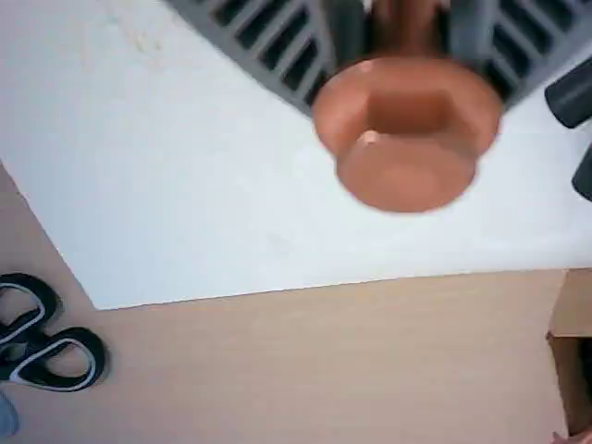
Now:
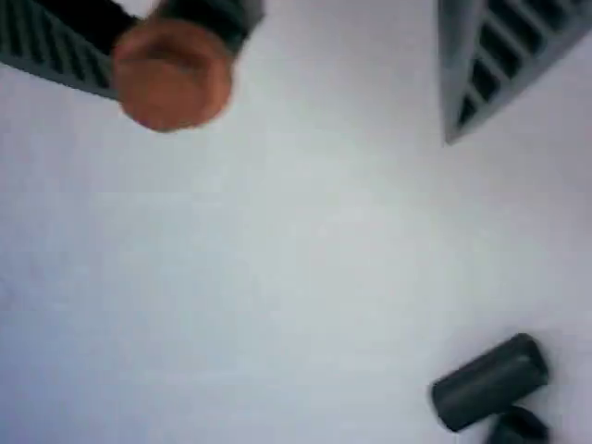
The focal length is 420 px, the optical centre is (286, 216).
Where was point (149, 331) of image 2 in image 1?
out of view
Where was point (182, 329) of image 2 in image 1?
out of view
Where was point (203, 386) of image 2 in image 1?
out of view
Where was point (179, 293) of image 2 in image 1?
out of view
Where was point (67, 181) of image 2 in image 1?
out of view
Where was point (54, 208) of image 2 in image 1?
out of view
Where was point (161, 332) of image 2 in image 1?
out of view
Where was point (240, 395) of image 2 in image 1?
out of view
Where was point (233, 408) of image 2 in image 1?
out of view
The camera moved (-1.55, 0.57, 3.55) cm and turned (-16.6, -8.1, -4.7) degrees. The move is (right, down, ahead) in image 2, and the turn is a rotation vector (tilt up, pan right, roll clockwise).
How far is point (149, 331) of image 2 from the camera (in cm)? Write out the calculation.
In image 1: out of view, so can't triangulate
Estimated depth ~ 23.2 cm
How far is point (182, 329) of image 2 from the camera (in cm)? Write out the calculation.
In image 1: out of view, so can't triangulate
Estimated depth ~ 23.7 cm
